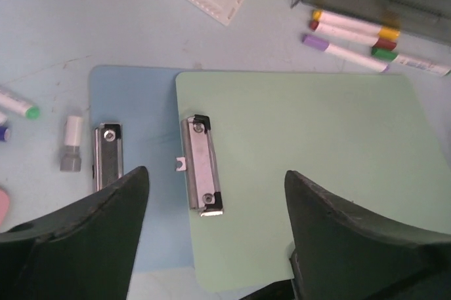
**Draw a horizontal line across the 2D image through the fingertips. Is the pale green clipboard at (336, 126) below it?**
no

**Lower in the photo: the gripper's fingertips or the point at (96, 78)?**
the gripper's fingertips

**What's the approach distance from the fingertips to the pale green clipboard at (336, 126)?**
~159 mm

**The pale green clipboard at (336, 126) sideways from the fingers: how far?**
150 mm right

